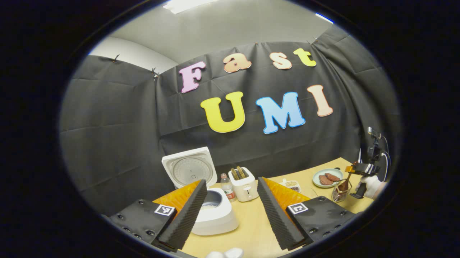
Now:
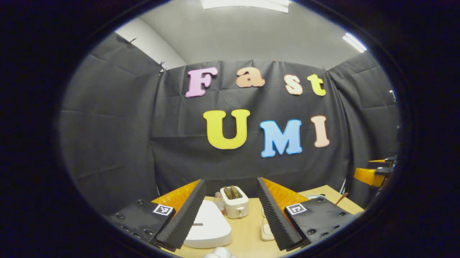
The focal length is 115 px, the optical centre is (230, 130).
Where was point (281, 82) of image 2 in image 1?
[268, 61]
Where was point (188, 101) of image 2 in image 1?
[185, 96]
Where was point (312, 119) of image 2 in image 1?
[309, 89]
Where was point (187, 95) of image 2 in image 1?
[183, 91]
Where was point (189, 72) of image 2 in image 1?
[180, 71]
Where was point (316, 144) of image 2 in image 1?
[319, 113]
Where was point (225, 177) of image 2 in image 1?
[233, 160]
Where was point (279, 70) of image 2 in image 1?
[263, 51]
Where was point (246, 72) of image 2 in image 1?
[232, 58]
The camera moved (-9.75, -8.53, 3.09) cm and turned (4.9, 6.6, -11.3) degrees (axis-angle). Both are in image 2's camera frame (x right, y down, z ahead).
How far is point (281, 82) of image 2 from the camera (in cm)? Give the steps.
In image 1: (268, 61)
Lens distortion: too large to triangulate
Estimated depth ≈ 90.5 cm
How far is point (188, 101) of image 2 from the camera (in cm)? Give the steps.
In image 1: (185, 96)
Lens distortion: too large to triangulate
Estimated depth ≈ 97.1 cm
